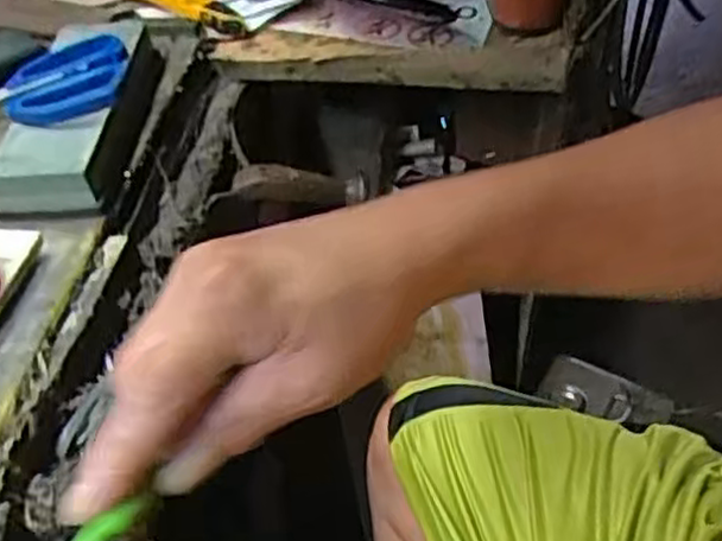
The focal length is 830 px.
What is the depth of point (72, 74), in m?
0.519
